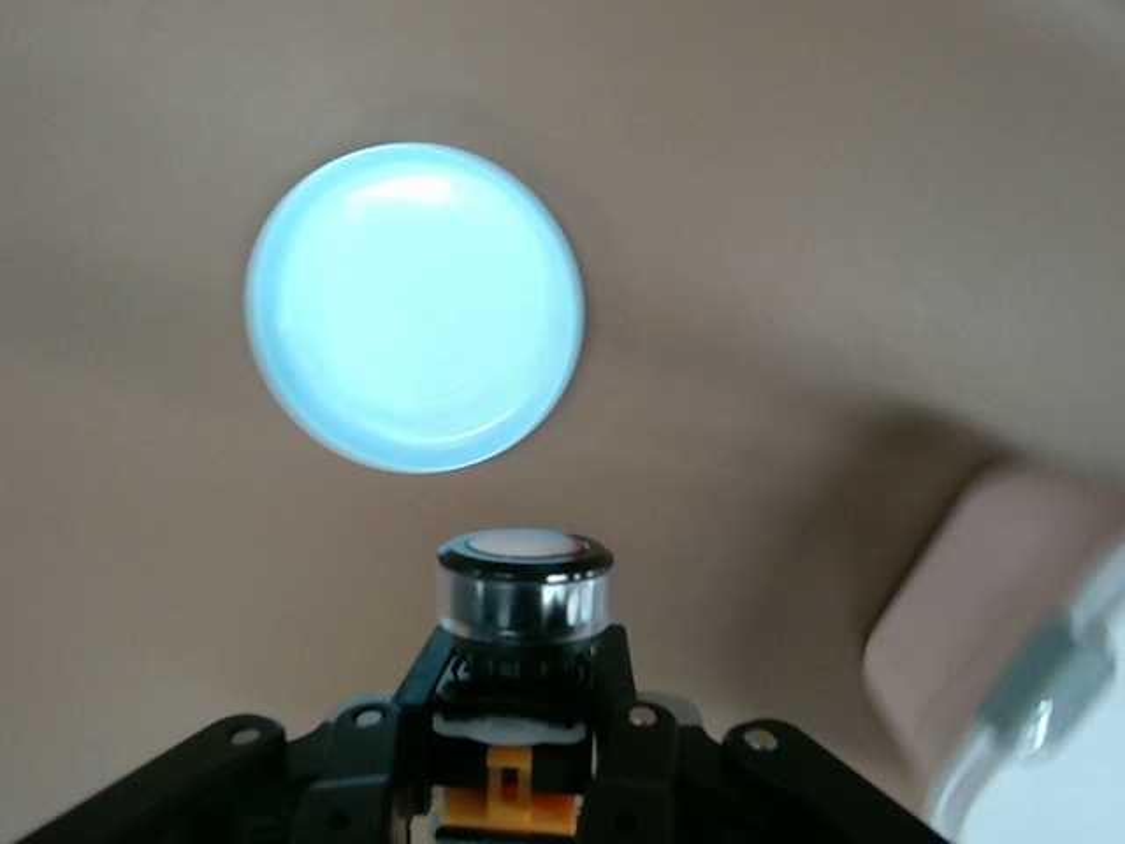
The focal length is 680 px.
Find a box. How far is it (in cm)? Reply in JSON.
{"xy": [1036, 705], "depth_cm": 31.1}
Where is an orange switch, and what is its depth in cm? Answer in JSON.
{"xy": [522, 579], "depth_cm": 12.7}
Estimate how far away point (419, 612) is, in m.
0.458
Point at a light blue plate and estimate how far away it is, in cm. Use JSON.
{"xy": [415, 303], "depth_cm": 39.6}
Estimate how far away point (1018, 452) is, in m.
0.446
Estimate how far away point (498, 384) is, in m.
0.409
